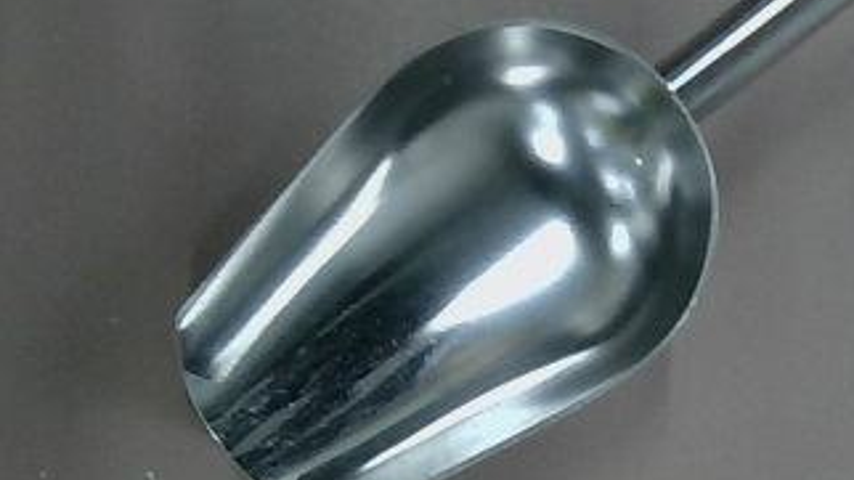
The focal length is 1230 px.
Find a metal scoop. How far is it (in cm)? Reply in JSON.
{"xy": [489, 247], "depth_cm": 32.7}
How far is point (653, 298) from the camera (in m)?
0.320
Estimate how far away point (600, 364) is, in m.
0.319
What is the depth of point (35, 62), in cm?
33.1
